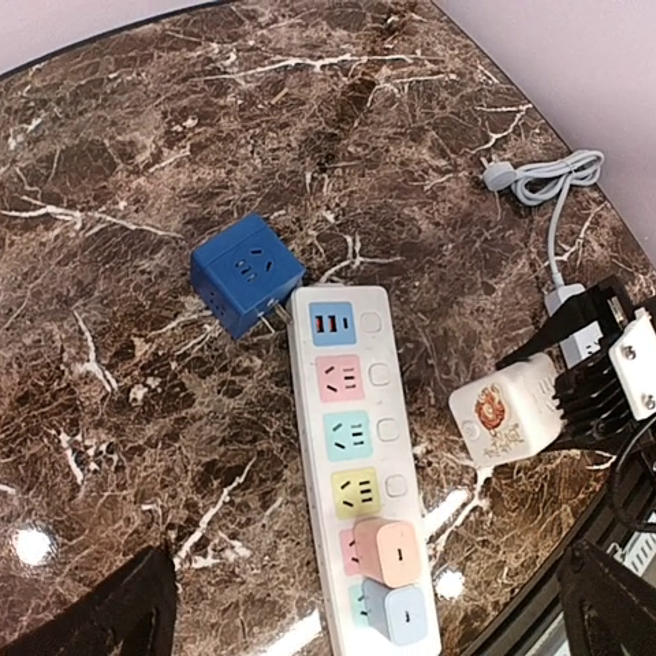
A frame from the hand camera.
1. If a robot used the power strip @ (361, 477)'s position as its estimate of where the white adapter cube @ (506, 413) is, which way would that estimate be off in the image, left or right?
Left
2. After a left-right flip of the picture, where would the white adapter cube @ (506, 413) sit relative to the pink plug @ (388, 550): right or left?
Left
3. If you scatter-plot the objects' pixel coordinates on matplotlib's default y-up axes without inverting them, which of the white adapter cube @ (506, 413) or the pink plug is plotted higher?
The pink plug
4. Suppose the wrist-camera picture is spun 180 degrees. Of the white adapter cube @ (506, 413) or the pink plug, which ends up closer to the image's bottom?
The white adapter cube
